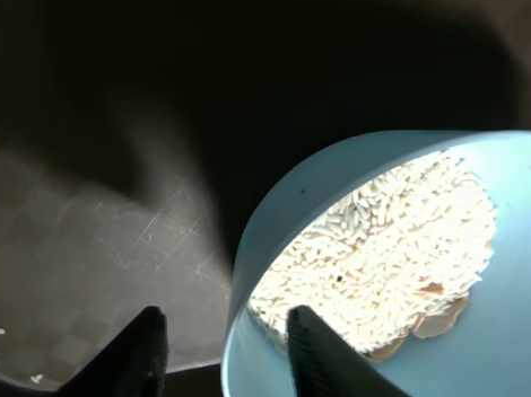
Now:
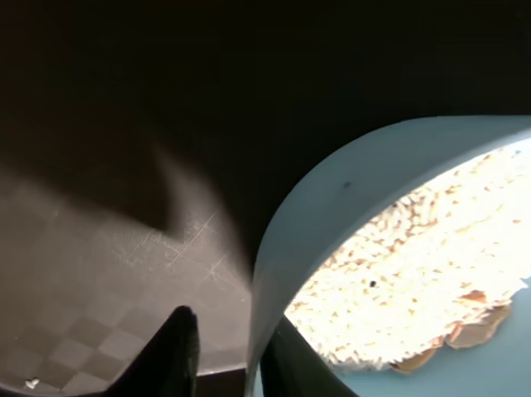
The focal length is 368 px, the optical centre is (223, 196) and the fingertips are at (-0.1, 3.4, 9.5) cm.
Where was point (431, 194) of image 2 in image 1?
[386, 198]
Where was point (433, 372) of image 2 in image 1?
[402, 362]
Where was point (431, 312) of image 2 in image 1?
[394, 304]
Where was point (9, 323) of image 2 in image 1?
[15, 321]
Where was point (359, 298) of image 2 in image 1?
[329, 292]
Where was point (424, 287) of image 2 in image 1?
[385, 280]
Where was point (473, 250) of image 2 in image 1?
[428, 247]
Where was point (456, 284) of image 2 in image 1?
[415, 278]
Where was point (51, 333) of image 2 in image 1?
[53, 331]
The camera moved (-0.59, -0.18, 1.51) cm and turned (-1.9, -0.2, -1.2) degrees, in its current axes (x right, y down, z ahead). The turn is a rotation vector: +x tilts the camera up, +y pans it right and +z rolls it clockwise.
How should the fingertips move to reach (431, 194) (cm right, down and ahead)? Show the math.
Same point in image 1: (386, 198)
Lens distortion: small
With the camera's turn undone = (386, 198) rotated by (1.9, 0.2, 1.2) degrees = (388, 189)
Shift in x = 388 − 431 = -43 px
Pixels from centre = 388 − 223 = 165 px
Depth = (focal length × move right − pixels from centre × move ahead) / shift = (368 × (-0.59) − 165 × 1.51) / (-43) = (-217.12 − 249.15) / (-43) = -466.27 / (-43) = 10.8 cm
Right of the camera = (x − centre x) × depth / focal length = (431 − 223) × 10.8 / 368 = 6.1 cm
Down from the camera = (y − centre y) × depth / focal length = (194 − 196) × 10.8 / 368 = -0.1 cm
From the fingertips = (right, down, depth) − fingertips = (6.1, -0.1, 10.8) − (-0.1, 3.4, 9.5) = (6.2, -3.5, 1.3) cm
Would the fingertips close on that exact spot? no
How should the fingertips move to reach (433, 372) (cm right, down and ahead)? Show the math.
Same point in image 1: (402, 362)
Lens distortion: small
With the camera's turn undone = (402, 362) rotated by (1.9, 0.2, 1.2) degrees = (398, 351)
Shift in x = 398 − 433 = -35 px
Pixels from centre = 398 − 223 = 175 px
Depth = (focal length × move right − pixels from centre × move ahead) / shift = (368 × (-0.59) − 175 × 1.51) / (-35) = (-217.12 − 264.25) / (-35) = -481.37 / (-35) = 13.8 cm
Right of the camera ≈ 8.0 cm
Down from the camera ≈ 6.7 cm
From the fingertips = (right, down, depth) − fingertips = (8.0, 6.7, 13.8) − (-0.1, 3.4, 9.5) = (8.1, 3.3, 4.3) cm
Would the fingertips close on that exact spot? no
